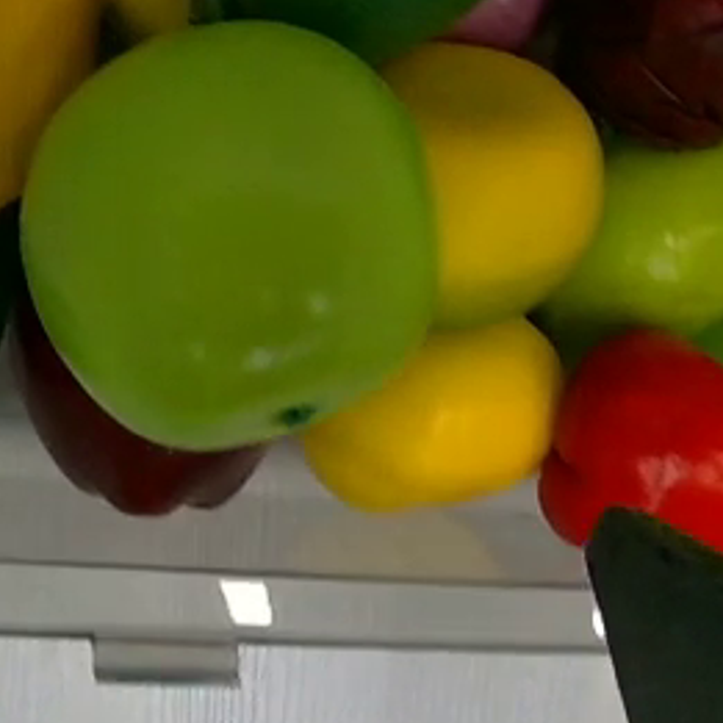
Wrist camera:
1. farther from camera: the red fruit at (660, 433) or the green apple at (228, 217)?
The red fruit.
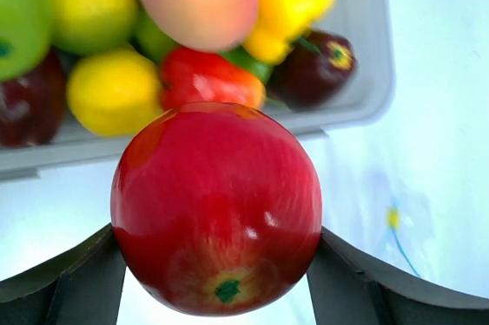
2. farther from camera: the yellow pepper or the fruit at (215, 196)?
The yellow pepper.
